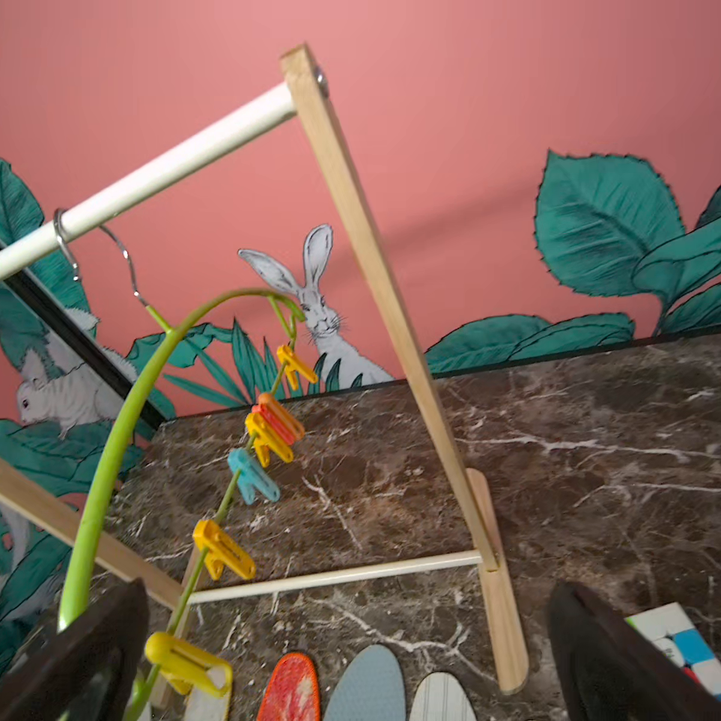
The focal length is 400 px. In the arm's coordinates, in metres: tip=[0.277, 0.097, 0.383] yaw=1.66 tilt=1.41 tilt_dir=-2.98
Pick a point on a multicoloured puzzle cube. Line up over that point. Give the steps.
Multicoloured puzzle cube: pixel (663, 624)
Spot straight below the gripper: below the picture
Gap right in the picture ≈ 0.132 m
Gap up in the picture ≈ 0.098 m
Picture right, in the arm's axes = (cos(yaw), sin(yaw)) = (cos(1.66), sin(1.66)) = (-0.089, 0.996)
Picture up, in the arm's axes = (-sin(yaw), cos(yaw)) = (-0.996, -0.089)
Move = gap right × picture right + gap up × picture up = 0.132 × (-0.089, 0.996) + 0.098 × (-0.996, -0.089) = (-0.109, 0.123) m
New position = tip + move = (0.277, 0.097) + (-0.109, 0.123) = (0.168, 0.220) m
Distance to move = √((-0.109)² + 0.123²) = 0.164 m
Lined up to begin with (within 0.02 m)? 0.164 ≥ 0.02, so no
